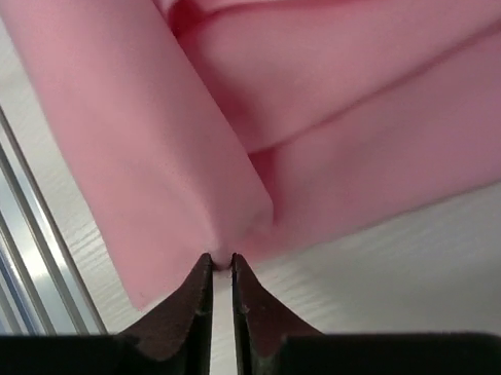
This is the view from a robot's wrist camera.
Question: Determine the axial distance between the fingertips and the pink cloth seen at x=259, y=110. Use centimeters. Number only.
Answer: 5.5

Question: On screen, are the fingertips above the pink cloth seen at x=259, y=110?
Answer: no

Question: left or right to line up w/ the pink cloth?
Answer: right

